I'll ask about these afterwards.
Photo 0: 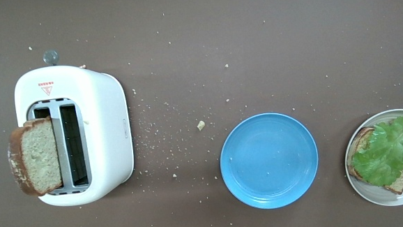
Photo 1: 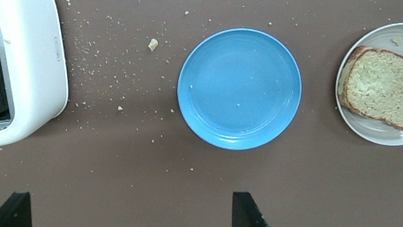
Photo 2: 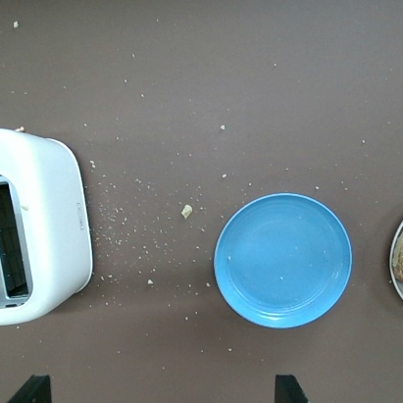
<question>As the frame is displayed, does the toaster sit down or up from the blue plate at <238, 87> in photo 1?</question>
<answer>Up.</answer>
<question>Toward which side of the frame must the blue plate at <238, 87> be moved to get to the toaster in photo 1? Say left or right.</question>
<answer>Left.</answer>
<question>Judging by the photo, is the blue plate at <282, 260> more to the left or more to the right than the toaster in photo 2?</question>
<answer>Right.</answer>
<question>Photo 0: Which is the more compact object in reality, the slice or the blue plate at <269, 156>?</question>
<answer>The slice.</answer>
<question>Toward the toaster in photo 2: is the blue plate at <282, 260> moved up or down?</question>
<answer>Up.</answer>
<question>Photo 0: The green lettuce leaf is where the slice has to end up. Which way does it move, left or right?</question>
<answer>Right.</answer>
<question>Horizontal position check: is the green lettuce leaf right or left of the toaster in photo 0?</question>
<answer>Right.</answer>
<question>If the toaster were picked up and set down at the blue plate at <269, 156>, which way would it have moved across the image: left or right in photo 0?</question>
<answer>Right.</answer>
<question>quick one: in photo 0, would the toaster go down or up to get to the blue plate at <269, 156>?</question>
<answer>Down.</answer>
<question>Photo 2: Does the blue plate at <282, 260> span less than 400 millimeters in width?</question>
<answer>Yes.</answer>
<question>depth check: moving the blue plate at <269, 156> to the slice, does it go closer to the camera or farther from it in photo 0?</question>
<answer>Closer.</answer>
